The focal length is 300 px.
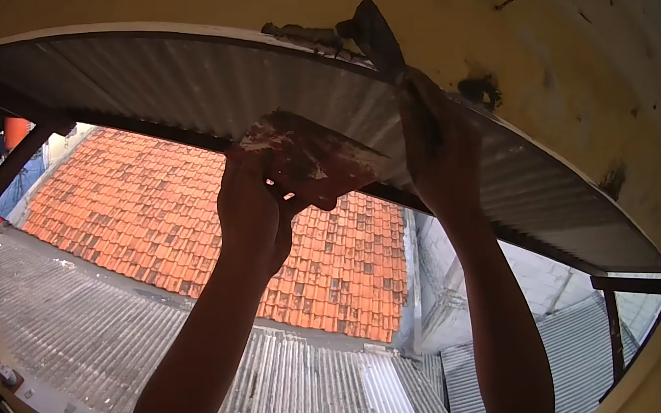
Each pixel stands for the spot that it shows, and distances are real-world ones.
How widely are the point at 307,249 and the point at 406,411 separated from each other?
284.0 cm

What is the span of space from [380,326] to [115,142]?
6.48 m

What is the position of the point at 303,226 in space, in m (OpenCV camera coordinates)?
(-0.437, 0.330, 4.994)

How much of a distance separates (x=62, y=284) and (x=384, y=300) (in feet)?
15.35

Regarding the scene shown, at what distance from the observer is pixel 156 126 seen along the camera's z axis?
1.17 m

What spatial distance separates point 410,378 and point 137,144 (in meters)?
6.60

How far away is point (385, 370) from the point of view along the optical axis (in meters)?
3.38

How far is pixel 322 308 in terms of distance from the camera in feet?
13.37

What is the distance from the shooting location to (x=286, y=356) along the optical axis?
10.416 ft

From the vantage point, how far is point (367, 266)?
4871 mm

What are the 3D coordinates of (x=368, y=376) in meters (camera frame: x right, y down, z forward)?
(0.511, 1.970, 3.146)

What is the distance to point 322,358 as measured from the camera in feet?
10.63

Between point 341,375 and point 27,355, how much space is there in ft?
10.80

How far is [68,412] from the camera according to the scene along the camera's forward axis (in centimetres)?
66.2

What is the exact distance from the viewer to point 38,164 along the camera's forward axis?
4.58 m

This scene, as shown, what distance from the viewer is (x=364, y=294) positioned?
456.1 cm

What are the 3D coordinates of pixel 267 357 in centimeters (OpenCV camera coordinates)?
(-65.8, 167.6, 300.2)
